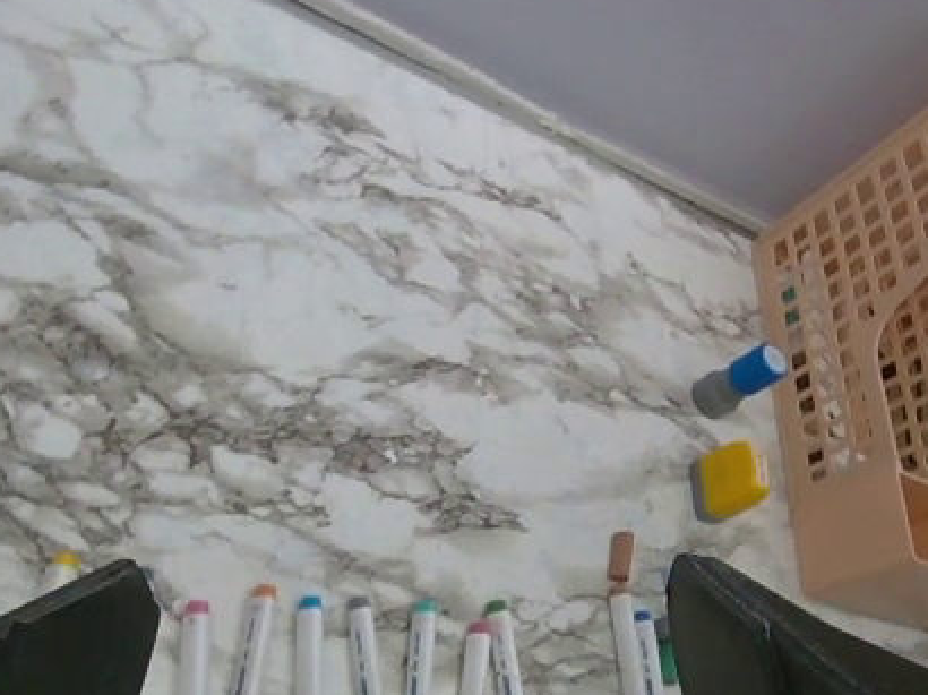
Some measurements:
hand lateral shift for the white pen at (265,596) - left by 7.8 centimetres
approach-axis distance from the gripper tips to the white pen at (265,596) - 13.8 centimetres
